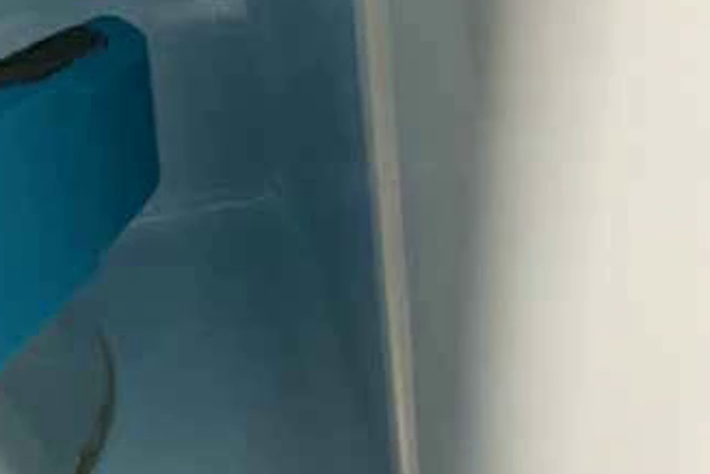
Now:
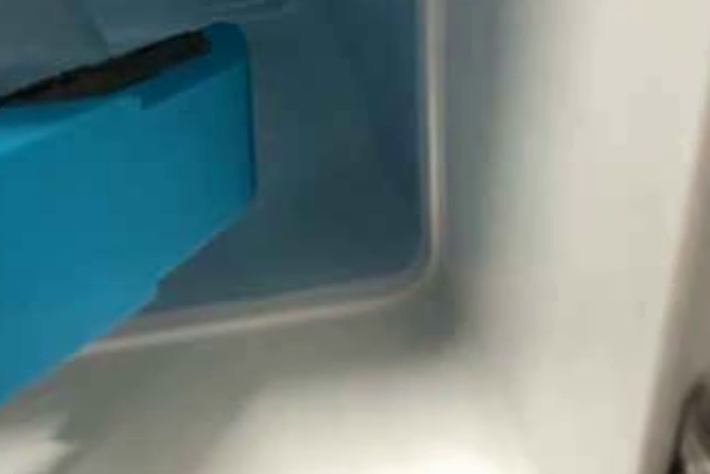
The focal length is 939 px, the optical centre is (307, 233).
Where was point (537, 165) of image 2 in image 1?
out of view
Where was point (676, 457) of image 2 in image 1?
out of view
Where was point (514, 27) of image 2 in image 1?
[473, 421]
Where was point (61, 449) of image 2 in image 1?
out of view
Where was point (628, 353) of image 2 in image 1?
out of view
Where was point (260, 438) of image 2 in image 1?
out of view
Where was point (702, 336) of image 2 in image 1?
out of view
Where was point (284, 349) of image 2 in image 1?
out of view
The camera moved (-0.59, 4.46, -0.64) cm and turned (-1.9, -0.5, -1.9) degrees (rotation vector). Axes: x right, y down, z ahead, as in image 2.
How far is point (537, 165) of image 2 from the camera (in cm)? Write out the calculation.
Match in image 1: out of view, so can't triangulate
Depth: about 11.6 cm
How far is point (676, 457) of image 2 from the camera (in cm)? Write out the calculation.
Match in image 1: out of view, so can't triangulate
Depth: about 9.9 cm
